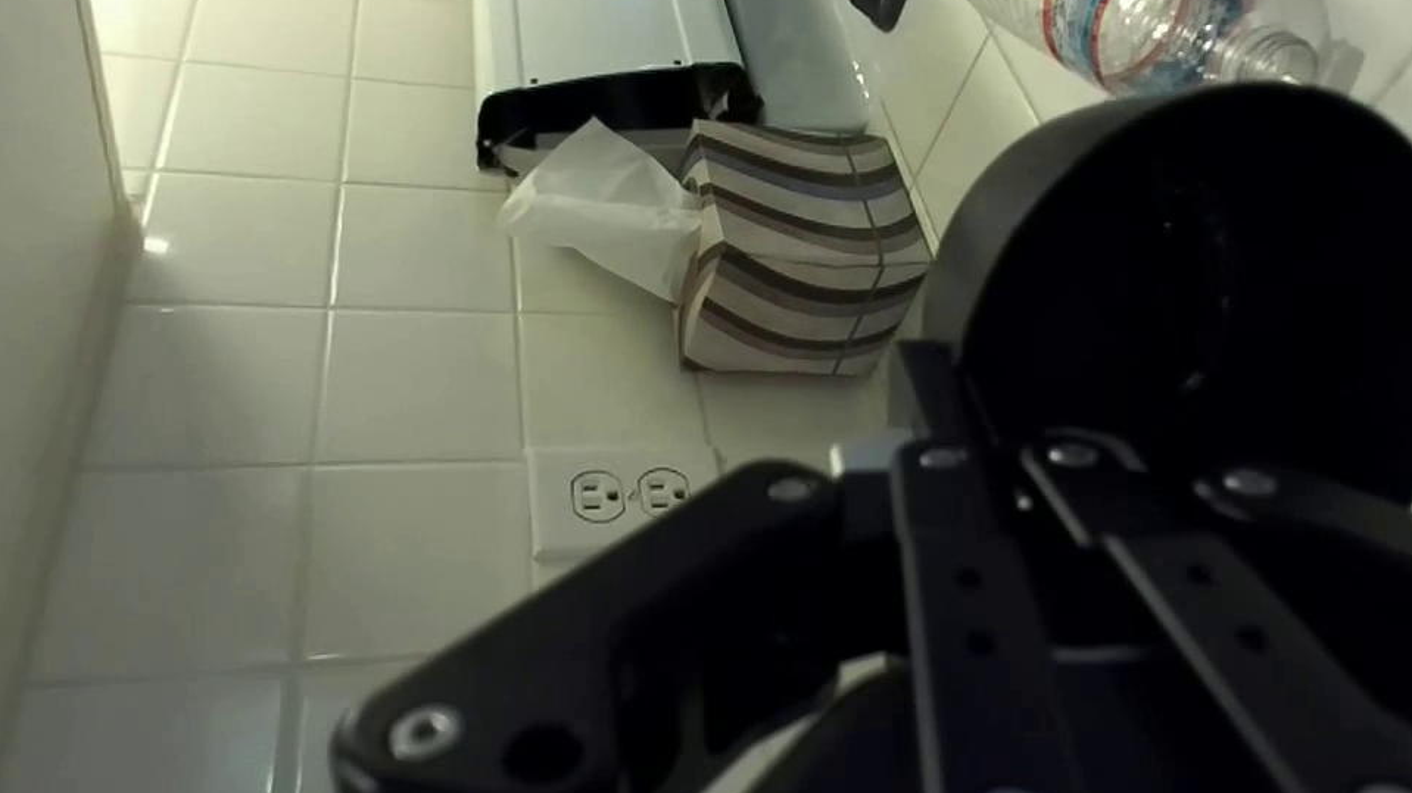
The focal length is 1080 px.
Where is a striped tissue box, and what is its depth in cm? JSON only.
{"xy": [813, 255], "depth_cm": 61.0}
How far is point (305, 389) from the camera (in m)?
0.604
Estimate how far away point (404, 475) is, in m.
0.583
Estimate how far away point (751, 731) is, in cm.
11.5
